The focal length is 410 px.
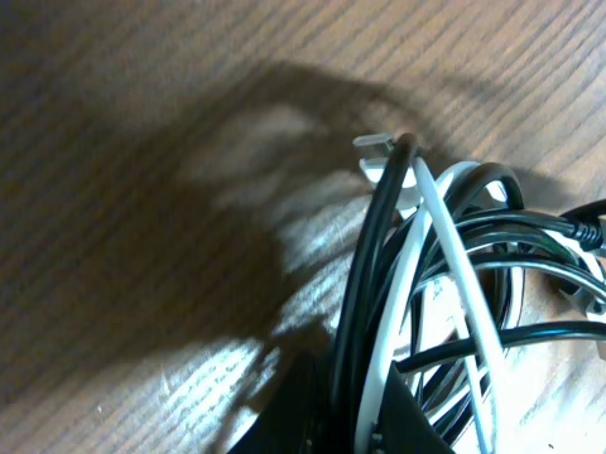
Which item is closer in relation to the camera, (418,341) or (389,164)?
(389,164)

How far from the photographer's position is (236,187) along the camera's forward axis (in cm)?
10.4

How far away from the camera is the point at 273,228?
108mm

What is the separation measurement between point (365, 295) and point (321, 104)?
0.05 metres

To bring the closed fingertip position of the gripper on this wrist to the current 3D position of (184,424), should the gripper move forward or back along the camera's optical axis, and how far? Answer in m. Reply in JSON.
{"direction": "forward", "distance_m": 0.018}

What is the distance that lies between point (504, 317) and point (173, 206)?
101mm

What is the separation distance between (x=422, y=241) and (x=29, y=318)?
8.8 centimetres

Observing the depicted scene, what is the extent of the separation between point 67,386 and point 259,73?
0.286ft

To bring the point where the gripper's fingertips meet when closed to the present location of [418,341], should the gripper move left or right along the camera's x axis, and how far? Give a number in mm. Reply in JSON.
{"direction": "right", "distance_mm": 25}

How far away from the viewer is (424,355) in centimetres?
10.2

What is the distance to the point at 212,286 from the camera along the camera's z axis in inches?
4.21

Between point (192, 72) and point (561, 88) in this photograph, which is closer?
point (192, 72)

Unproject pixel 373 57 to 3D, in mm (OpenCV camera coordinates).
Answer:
(19, -45, 106)

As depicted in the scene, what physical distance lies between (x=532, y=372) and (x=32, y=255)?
163mm

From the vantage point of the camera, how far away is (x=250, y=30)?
9.7 centimetres

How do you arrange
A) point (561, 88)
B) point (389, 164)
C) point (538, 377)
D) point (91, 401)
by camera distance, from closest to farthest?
point (389, 164) → point (91, 401) → point (561, 88) → point (538, 377)

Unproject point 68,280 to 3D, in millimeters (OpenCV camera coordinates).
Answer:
(-52, 12, 98)

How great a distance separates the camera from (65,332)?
10.0cm

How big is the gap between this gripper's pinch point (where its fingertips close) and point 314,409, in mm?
20

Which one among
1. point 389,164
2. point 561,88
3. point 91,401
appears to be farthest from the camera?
point 561,88

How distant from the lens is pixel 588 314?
0.14m

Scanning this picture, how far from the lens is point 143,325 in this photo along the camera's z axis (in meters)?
0.10

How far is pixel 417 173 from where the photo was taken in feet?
0.28

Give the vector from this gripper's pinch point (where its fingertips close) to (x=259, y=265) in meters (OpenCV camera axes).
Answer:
(-0.020, -0.024, 0.014)

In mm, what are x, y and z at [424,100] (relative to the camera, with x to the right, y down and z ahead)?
(34, -36, 113)

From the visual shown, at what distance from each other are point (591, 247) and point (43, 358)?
0.15 meters

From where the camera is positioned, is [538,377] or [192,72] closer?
[192,72]
